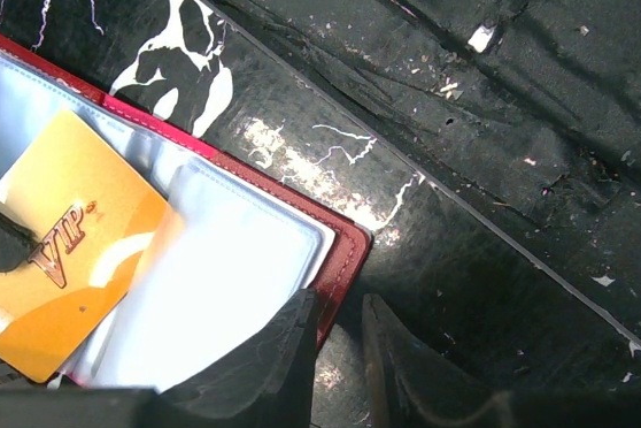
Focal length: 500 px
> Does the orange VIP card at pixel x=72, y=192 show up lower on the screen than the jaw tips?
No
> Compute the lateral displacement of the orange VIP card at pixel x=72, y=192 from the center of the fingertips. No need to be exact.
Left by 9 centimeters
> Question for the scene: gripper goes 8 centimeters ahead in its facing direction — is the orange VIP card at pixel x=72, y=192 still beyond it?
No
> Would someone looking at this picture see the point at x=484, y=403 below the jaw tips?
Yes
